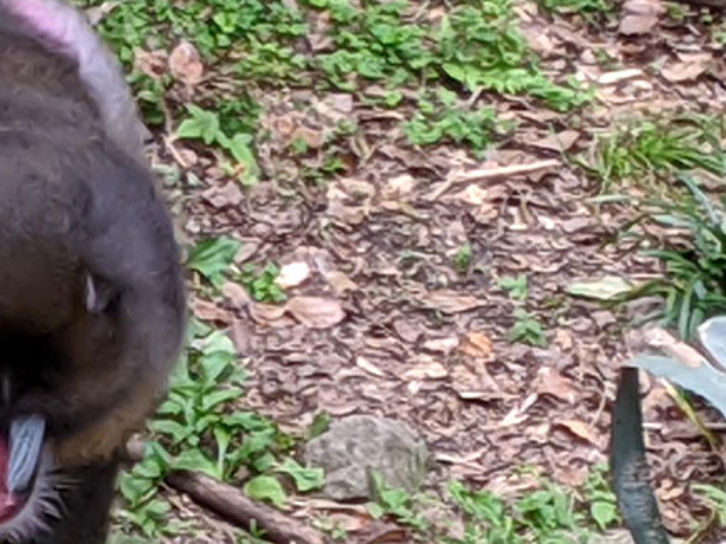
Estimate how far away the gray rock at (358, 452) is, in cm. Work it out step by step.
Edge pixels: (304, 458), (429, 458)
True span ≈ 31.2 cm
Apparent span = 429 - 304 = 125 px
Focal length ≈ 2610 px
Depth = focal length * true span / apparent span = 2610 * 31.2 / 125 = 651.5 cm
